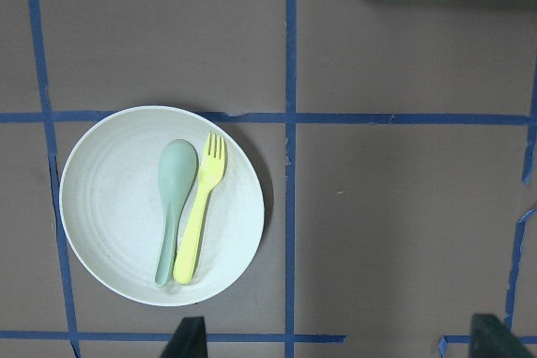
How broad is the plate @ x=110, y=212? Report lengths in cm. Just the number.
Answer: 19.9
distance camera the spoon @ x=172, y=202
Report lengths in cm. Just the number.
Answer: 43.6
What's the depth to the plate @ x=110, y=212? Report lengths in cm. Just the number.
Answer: 44.8
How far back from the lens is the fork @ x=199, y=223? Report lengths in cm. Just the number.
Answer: 44.3
